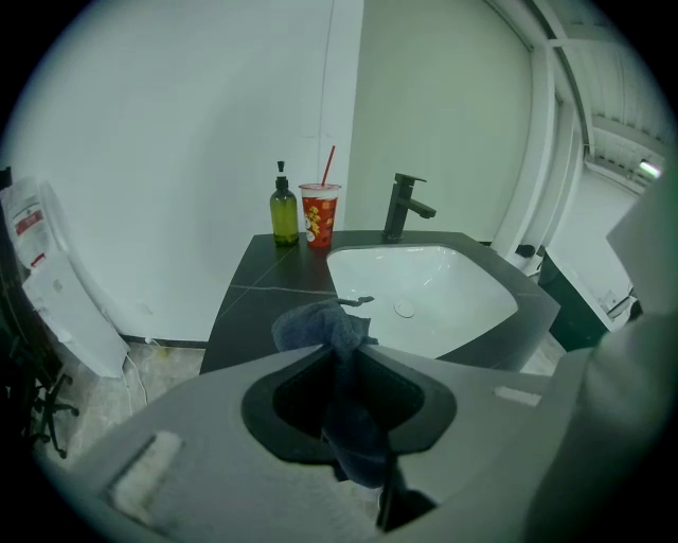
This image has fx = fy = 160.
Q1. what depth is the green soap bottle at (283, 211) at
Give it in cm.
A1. About 31.5 cm.

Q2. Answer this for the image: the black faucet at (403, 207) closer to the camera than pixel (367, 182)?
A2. Yes.

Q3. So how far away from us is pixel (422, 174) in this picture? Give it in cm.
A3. About 69.0 cm.

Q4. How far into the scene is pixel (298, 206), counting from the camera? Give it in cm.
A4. About 46.4 cm.

